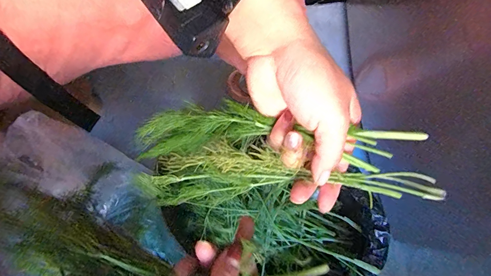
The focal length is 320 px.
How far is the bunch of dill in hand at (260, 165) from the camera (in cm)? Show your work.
Edge pixels: (143, 145), (428, 135)
Real size ≈ 22.9 cm
Size in the image = sqrt((428 - 143)^2 + (145 - 135)^2) = 285 px
Depth = focal length * real size / size in the image = 320 * 22.9 / 285 = 25.7 cm
